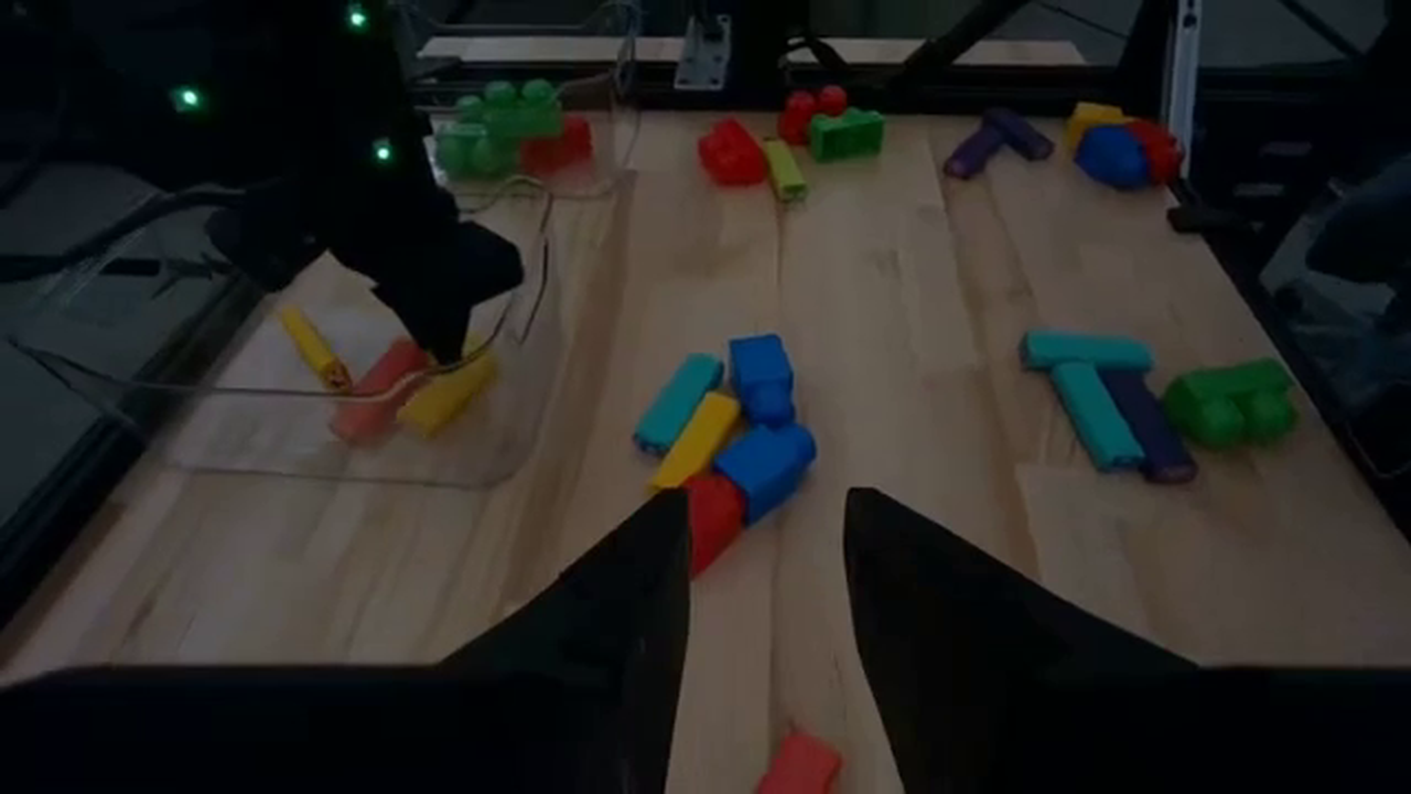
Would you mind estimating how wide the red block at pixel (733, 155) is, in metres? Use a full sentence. For the red block at pixel (733, 155), the width is 0.062 m.
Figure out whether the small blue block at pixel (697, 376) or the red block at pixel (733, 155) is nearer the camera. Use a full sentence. Looking at the red block at pixel (733, 155) and the small blue block at pixel (697, 376), the camera sits closer to the small blue block.
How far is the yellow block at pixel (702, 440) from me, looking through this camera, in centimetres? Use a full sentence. From the viewpoint of this photo, the yellow block at pixel (702, 440) is 41.2 cm away.
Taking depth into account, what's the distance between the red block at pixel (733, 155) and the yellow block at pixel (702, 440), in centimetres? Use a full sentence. Going straight from the red block at pixel (733, 155) to the yellow block at pixel (702, 440) covers 30.3 cm.
